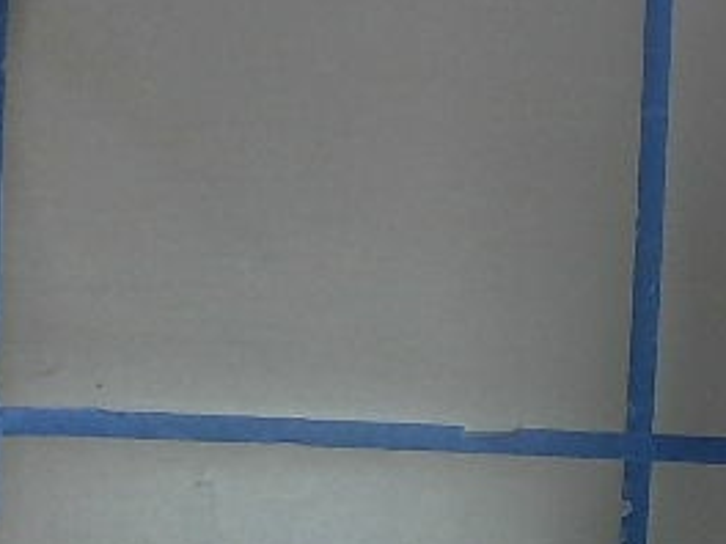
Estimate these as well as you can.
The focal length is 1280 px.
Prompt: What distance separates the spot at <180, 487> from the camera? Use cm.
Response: 47.4 cm

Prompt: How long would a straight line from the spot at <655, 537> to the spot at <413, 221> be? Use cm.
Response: 14.5 cm

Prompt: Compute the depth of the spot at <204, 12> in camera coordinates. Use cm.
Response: 48.5 cm

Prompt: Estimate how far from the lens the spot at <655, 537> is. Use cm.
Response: 45.0 cm

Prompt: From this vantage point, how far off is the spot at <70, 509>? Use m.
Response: 0.479 m

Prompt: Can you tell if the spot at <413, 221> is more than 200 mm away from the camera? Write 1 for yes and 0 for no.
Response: 1

